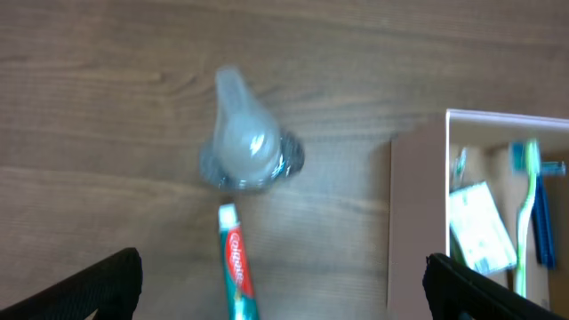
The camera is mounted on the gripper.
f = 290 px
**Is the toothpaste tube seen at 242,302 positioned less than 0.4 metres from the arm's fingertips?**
Yes.

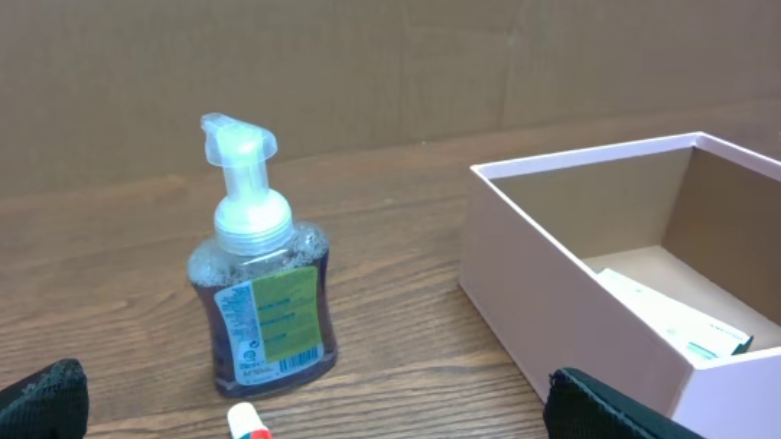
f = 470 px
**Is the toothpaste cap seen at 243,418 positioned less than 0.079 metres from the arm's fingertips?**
No.

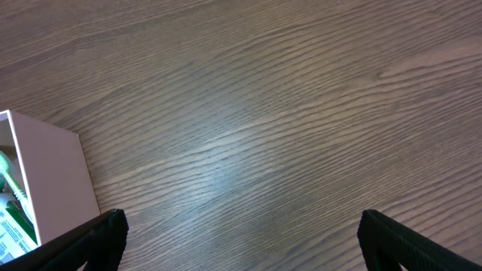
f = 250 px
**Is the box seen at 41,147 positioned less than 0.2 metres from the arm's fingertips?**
No.

